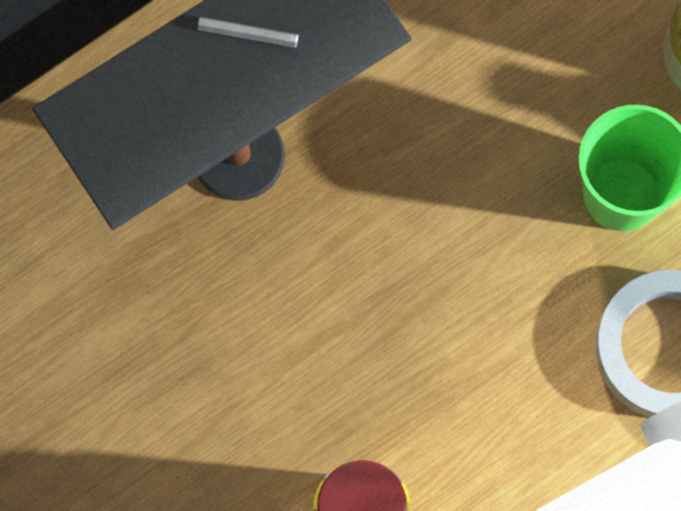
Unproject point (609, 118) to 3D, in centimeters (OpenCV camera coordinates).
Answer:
(19.4, -9.8, 161.9)

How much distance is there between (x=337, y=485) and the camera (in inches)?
60.55

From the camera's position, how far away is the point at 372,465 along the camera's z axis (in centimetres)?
154.1

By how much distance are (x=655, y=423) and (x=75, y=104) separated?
0.51 meters

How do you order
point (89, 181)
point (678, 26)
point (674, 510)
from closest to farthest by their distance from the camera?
1. point (674, 510)
2. point (89, 181)
3. point (678, 26)

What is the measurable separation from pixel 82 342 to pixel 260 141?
0.663 ft

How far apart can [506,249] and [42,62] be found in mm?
435

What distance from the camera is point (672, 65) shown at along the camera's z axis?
5.565 ft

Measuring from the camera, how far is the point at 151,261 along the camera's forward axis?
1.69m

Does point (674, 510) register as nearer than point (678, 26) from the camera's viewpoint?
Yes

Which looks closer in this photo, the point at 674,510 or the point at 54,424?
the point at 674,510

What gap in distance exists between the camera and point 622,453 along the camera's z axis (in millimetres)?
1650

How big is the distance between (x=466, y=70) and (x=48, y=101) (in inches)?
14.38

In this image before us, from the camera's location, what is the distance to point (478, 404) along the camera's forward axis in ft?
5.45

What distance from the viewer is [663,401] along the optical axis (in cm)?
163.4

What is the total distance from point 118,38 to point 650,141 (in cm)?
41.4

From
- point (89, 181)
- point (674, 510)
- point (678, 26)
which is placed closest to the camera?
point (674, 510)

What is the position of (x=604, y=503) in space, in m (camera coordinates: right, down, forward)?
(0.132, 0.124, 1.124)

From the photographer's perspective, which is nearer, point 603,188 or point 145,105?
point 145,105

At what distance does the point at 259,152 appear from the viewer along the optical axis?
5.573 feet

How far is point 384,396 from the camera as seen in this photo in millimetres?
1662

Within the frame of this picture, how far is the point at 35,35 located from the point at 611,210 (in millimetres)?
499

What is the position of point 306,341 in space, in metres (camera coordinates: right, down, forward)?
(-0.025, 0.064, 1.672)
